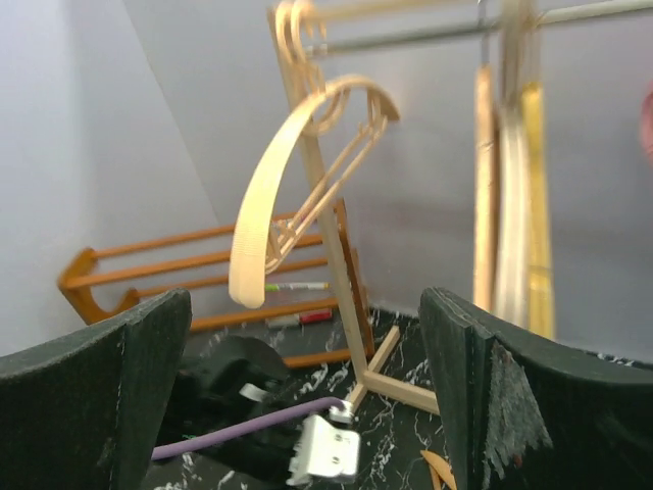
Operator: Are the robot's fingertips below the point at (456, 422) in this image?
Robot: No.
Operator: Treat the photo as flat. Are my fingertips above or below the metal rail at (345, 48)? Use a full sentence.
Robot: The fingertips appear below the metal rail at (345, 48) in the photo.
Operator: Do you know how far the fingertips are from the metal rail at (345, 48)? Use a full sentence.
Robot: Measured from the fingertips, the metal rail at (345, 48) is 32.4 cm away.
